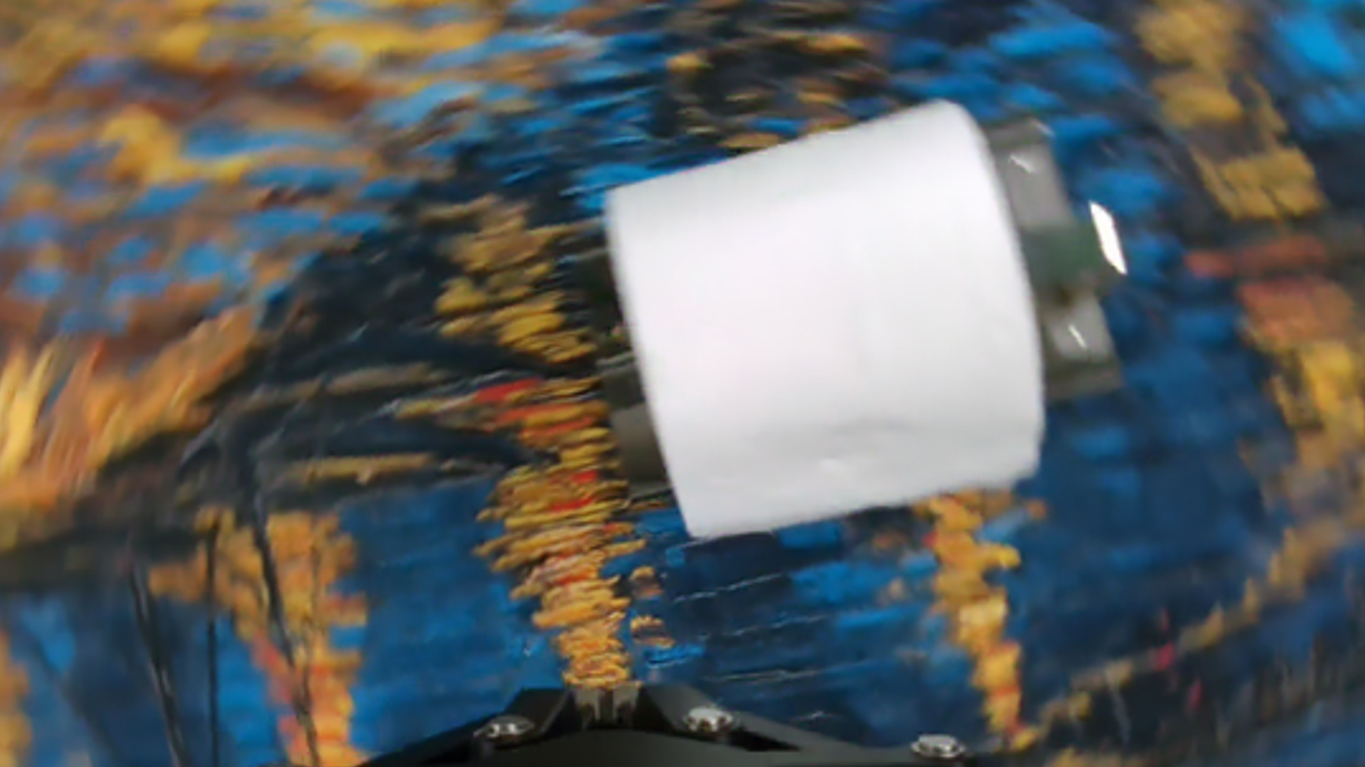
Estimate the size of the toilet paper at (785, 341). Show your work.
Actual size ≈ 10.8 cm
Endpoints: (643, 379), (1027, 278)
Size in pixels = √((1027 - 643)² + (379 - 278)²) = 397 px
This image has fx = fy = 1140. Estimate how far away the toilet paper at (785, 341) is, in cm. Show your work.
Depth = focal length · actual size / size in pixels = 1140 · 10.8 / 397 = 31.0 cm
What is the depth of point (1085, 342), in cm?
41.3
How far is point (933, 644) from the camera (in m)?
0.426
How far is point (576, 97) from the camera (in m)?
0.440
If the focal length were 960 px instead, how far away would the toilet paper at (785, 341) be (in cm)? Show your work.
Depth = focal length · actual size / size in pixels = 960 · 10.8 / 397 = 26.1 cm
